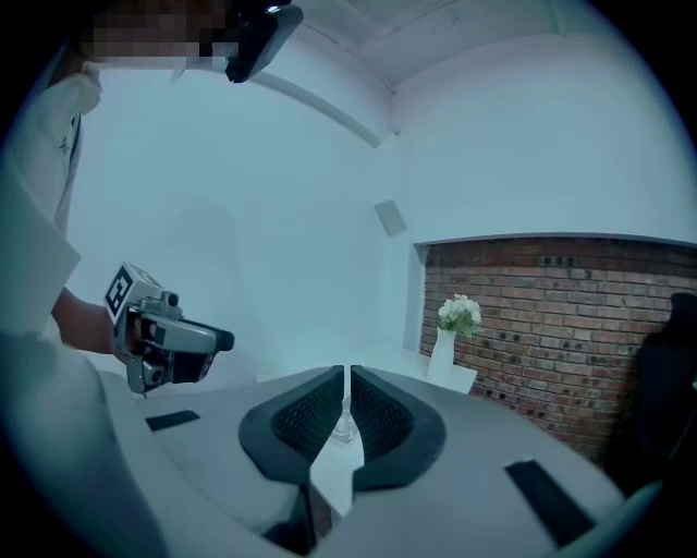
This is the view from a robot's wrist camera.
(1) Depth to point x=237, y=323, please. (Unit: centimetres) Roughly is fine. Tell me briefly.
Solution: About 53 cm.
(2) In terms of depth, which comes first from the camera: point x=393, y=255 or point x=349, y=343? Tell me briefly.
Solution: Point x=349, y=343 is the nearer one.
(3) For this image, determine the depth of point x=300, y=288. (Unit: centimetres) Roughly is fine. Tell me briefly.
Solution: It's about 69 cm away.
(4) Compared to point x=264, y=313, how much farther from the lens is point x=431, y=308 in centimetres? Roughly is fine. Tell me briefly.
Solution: Close to 43 cm.
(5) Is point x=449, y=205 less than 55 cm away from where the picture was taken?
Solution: No
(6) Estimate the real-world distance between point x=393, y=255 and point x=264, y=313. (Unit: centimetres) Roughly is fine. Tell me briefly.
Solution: Approximately 81 cm.
